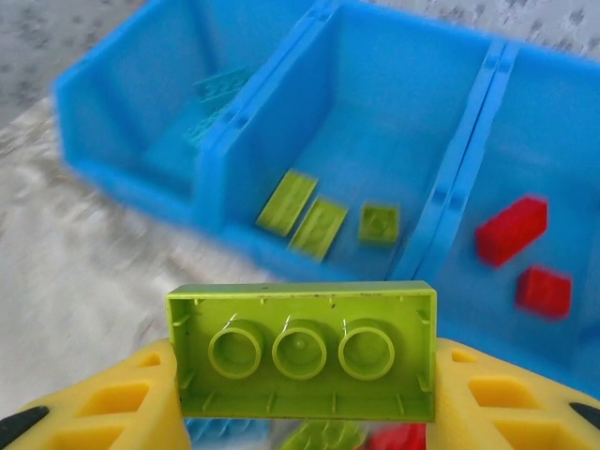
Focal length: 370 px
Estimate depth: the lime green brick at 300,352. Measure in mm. 83 millimeters
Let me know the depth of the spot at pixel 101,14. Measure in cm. 52.2 centimeters
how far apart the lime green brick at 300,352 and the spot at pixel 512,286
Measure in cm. 28.6 centimeters
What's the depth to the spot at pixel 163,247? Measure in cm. 33.7 centimeters
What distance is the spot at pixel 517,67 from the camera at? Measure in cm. 29.4 centimeters
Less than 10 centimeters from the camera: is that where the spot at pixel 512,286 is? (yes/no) No
